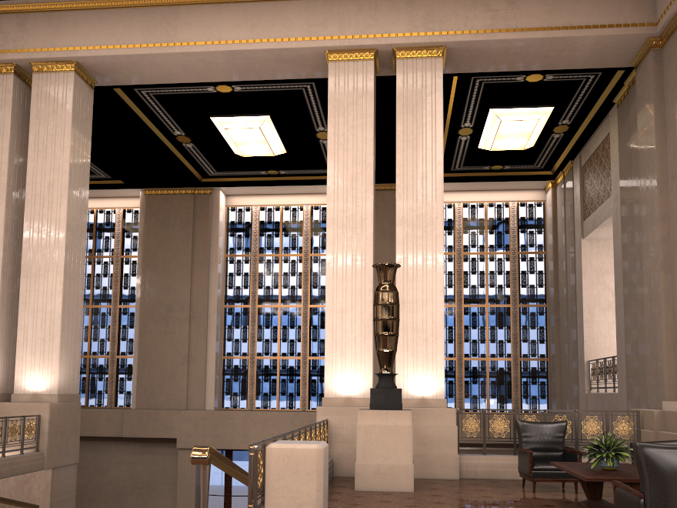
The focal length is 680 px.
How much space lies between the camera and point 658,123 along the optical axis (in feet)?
32.9

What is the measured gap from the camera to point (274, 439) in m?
5.35

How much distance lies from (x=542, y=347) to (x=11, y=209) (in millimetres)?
12169

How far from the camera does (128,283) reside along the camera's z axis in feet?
59.1

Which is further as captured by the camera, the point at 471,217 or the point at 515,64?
the point at 471,217

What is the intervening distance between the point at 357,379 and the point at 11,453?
204 inches

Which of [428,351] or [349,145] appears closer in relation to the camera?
[428,351]

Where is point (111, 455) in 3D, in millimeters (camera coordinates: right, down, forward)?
(-5765, 5103, 16770)

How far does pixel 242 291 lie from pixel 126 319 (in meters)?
3.20

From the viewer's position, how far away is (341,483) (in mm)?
8419

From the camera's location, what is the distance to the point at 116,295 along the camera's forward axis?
1794 cm

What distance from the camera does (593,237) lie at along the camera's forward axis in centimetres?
1437

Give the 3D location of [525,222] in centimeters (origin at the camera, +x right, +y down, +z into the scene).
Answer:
(472, -77, 1735)

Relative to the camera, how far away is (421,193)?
10161 millimetres

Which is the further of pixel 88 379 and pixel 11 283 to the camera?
pixel 88 379

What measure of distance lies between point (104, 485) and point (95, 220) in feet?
23.0

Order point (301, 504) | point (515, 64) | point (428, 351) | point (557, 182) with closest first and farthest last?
1. point (301, 504)
2. point (428, 351)
3. point (515, 64)
4. point (557, 182)

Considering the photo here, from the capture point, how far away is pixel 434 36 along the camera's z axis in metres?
10.5

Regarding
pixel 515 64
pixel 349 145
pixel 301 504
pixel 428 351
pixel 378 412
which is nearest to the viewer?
pixel 301 504

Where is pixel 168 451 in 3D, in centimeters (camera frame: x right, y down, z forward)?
(-430, 497, 1666)

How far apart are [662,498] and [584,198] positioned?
11.0 m

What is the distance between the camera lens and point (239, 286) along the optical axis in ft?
58.1

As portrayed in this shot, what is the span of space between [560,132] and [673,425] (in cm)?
730
